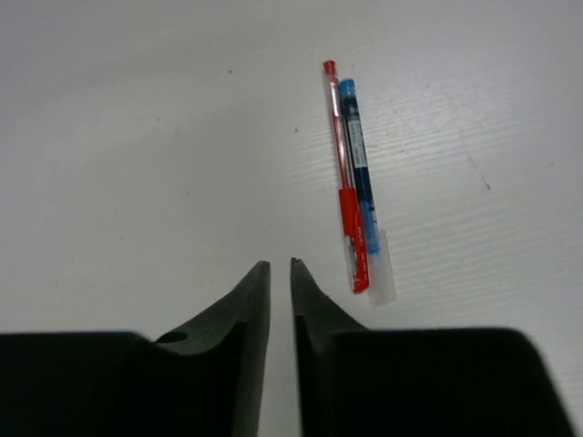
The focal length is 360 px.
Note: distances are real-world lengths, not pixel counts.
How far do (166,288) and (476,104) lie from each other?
233 millimetres

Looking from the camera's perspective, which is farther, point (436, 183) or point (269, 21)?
point (269, 21)

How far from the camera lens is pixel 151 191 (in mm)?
253

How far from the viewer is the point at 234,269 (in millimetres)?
240

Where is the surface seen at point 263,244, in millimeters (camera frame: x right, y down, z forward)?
(-19, 15, 237)

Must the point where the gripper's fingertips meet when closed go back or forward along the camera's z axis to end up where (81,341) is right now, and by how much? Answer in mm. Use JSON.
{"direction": "back", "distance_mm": 115}

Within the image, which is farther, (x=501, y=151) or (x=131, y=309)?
(x=131, y=309)

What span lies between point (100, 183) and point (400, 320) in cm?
22.8

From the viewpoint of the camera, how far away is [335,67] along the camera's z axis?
0.232 metres

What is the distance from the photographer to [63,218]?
0.266 meters

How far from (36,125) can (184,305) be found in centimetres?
18.1

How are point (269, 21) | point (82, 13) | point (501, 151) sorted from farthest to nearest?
point (82, 13) → point (269, 21) → point (501, 151)

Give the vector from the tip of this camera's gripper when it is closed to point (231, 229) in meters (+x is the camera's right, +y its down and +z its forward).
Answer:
(-0.036, -0.013, 0.092)

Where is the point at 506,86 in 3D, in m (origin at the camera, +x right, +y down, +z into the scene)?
(0.127, -0.081, 0.213)

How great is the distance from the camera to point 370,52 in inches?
8.99

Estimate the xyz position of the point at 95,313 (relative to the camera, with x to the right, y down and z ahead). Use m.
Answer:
(-0.143, 0.067, 0.258)

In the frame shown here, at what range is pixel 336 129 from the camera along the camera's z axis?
0.754 feet

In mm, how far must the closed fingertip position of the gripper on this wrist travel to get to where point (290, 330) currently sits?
97

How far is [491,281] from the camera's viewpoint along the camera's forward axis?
0.690 feet

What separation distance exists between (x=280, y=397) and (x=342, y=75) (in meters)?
0.212

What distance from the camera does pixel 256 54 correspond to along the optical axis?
242 mm

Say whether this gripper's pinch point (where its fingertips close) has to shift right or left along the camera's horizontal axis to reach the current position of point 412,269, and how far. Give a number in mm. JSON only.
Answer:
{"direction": "right", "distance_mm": 78}

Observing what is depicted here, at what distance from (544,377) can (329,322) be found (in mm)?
54

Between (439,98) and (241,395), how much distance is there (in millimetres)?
208

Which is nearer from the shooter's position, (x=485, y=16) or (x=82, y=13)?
(x=485, y=16)

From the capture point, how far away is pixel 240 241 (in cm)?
24.0

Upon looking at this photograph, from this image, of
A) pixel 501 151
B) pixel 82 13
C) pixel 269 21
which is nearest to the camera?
pixel 501 151
